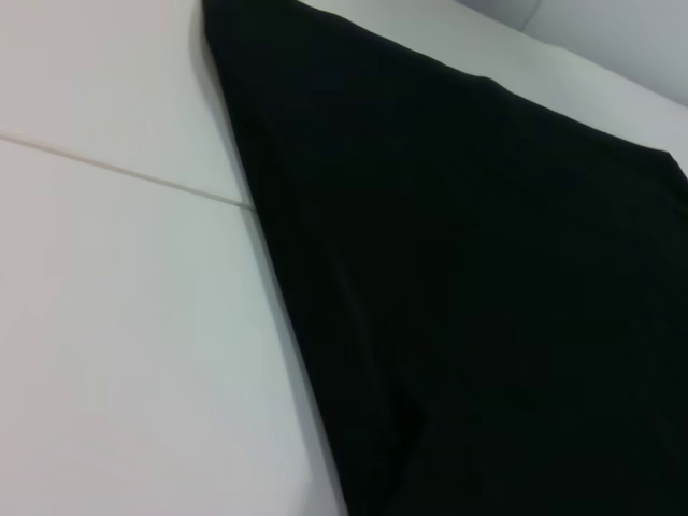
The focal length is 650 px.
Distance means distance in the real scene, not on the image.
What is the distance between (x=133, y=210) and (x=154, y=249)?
0.024 m

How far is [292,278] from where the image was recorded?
0.955 feet

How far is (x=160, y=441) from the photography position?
206 mm

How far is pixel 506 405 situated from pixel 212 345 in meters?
0.136

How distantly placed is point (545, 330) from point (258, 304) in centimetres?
17.0

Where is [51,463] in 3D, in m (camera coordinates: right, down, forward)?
(-0.080, 0.057, 0.185)

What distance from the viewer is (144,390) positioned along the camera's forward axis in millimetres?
217

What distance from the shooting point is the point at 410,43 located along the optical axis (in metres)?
0.610

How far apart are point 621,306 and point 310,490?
0.278m

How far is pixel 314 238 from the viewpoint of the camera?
31.8 centimetres

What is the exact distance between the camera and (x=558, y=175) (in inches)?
20.92

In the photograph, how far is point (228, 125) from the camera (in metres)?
0.362

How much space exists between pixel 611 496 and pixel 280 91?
28.9 cm

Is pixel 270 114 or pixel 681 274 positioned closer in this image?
pixel 270 114

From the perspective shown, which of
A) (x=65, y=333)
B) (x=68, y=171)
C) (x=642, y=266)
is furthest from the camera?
(x=642, y=266)

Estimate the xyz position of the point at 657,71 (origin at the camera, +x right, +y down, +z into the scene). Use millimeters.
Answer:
(475, -282, 980)

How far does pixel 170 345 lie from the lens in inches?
9.25

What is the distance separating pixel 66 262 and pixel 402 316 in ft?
0.484

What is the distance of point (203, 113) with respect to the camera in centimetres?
36.0

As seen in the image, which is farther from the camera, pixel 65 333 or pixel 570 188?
pixel 570 188

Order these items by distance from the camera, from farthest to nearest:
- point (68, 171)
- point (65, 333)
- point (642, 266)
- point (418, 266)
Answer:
point (642, 266), point (418, 266), point (68, 171), point (65, 333)

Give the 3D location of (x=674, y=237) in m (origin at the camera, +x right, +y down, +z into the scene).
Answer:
(0.279, -0.020, 0.548)

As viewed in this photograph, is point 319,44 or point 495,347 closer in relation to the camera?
point 495,347
